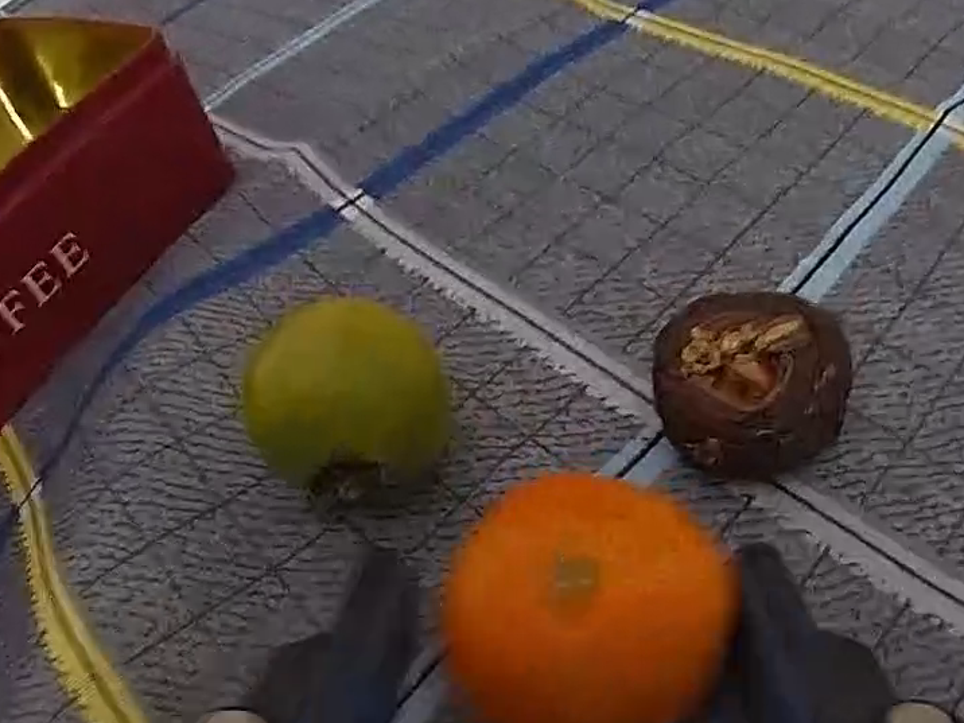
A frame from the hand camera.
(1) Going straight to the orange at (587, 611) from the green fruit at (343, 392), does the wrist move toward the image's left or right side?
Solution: Right.
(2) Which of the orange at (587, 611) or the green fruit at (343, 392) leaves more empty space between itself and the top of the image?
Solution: The orange.
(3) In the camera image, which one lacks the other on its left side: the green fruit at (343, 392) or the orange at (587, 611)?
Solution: The green fruit.
